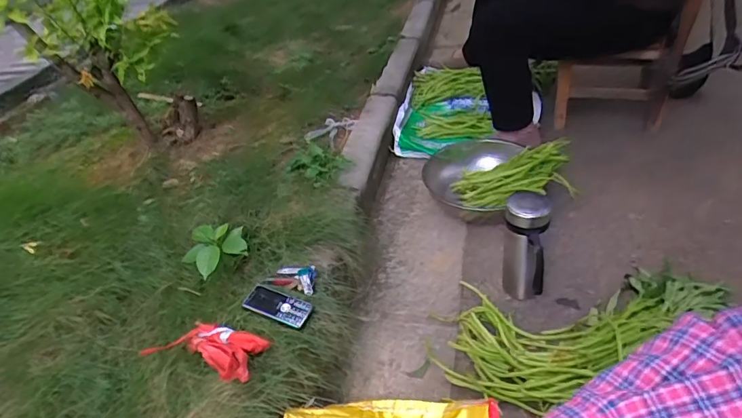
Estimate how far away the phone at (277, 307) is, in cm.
87.9
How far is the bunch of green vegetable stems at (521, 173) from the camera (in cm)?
122.8
